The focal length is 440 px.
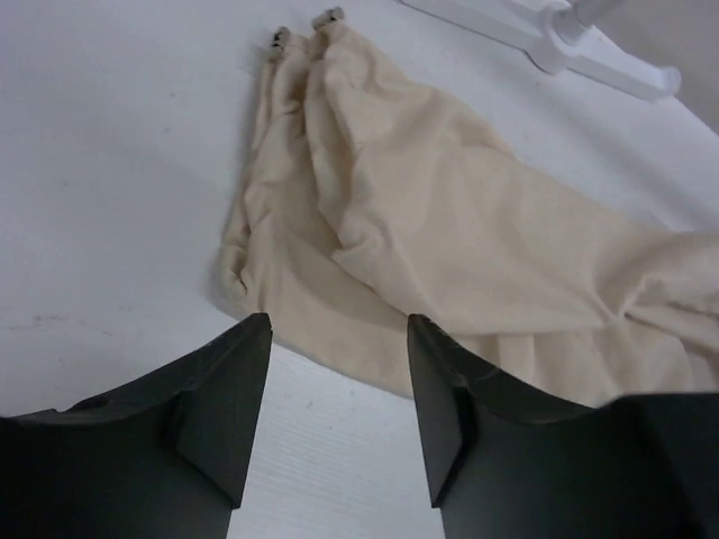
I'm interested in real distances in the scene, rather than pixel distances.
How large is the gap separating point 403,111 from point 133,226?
0.19 metres

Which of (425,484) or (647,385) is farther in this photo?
(647,385)

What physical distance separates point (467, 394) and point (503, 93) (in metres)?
0.38

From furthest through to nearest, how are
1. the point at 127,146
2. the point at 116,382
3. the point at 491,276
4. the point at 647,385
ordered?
the point at 647,385, the point at 491,276, the point at 127,146, the point at 116,382

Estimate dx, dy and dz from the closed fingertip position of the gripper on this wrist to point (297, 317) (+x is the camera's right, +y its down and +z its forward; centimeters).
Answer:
(-3.4, 0.9, 11.8)

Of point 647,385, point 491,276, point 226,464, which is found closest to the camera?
point 226,464

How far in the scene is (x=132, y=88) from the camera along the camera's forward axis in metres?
0.25

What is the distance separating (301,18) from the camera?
31.0cm

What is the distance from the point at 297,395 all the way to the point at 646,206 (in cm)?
42.2

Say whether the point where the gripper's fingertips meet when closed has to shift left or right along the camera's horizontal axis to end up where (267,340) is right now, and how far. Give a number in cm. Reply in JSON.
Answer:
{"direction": "left", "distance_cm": 2.6}

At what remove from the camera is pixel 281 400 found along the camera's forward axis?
0.25 metres

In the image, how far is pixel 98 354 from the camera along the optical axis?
0.22m

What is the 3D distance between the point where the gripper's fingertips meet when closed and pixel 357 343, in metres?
0.14

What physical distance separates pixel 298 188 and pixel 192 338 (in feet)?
0.37

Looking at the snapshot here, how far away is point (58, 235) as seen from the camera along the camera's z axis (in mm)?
219

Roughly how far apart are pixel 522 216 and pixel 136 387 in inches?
12.48

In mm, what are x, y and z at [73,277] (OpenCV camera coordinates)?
(-145, 1, 218)

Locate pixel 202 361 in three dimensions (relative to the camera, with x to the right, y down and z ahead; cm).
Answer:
(-3.6, 1.9, 9.9)

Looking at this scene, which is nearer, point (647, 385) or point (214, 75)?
point (214, 75)

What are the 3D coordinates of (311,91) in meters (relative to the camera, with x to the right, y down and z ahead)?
(-0.032, -0.116, 0.275)

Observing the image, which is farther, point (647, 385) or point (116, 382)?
point (647, 385)

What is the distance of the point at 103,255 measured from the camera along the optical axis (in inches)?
8.91

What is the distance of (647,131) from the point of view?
1.614 feet

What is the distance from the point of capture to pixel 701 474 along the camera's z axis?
0.03 metres

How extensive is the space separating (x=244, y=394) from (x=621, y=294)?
1.106 feet

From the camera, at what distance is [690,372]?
1.312 feet

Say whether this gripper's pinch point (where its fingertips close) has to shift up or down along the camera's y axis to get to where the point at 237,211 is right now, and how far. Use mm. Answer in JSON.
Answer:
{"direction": "up", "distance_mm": 55}
